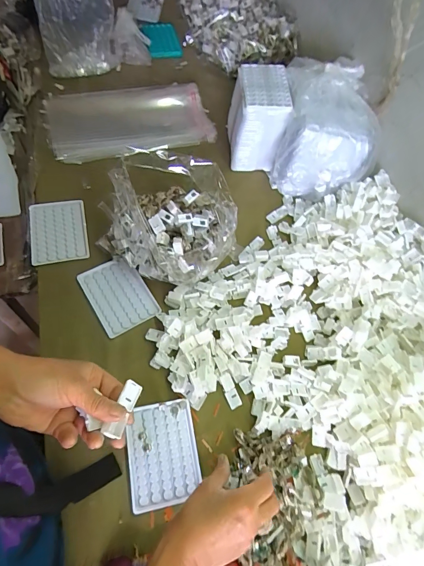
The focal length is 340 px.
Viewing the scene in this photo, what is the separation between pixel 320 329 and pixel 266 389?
0.499 ft

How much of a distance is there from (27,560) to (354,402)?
42.4 centimetres

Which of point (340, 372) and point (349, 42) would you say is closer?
point (340, 372)

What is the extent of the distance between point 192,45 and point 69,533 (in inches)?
40.40

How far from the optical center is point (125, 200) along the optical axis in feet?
1.735

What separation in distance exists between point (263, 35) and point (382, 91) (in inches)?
14.13

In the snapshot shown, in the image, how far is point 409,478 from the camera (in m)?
0.447

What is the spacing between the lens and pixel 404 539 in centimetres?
43.4

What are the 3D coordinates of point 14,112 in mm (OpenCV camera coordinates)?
(-432, -372, 751)

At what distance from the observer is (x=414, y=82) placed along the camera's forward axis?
56.7cm

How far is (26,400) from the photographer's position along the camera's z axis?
0.313 m

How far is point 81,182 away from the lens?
2.222ft

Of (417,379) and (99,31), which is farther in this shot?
(99,31)

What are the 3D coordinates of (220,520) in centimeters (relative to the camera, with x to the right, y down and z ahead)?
(0.8, 23.6, 34.0)

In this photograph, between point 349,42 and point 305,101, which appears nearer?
point 305,101

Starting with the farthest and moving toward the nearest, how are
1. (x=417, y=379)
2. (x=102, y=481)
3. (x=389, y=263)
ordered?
(x=389, y=263)
(x=417, y=379)
(x=102, y=481)

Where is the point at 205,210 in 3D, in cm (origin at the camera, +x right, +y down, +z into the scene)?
(-1.2, -12.6, 59.5)

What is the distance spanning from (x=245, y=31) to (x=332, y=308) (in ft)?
2.260

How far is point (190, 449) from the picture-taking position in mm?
486

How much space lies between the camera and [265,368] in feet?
1.770

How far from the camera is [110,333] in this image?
0.547m

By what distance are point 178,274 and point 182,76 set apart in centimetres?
59.9

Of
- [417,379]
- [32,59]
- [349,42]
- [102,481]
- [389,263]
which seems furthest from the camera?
[32,59]
